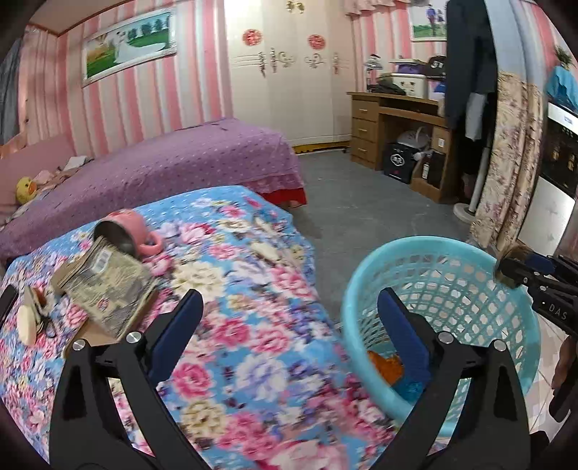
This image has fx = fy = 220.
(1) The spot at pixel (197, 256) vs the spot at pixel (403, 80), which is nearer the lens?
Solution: The spot at pixel (197, 256)
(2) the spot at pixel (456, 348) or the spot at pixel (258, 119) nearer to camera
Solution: The spot at pixel (456, 348)
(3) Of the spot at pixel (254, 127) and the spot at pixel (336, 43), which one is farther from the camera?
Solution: The spot at pixel (336, 43)
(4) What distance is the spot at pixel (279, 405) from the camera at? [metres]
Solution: 0.12m
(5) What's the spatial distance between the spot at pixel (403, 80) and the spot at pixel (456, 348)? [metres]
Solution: 2.26m
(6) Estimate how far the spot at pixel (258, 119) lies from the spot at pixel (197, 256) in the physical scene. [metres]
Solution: 2.24m
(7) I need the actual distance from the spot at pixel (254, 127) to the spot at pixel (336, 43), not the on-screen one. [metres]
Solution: 1.96m
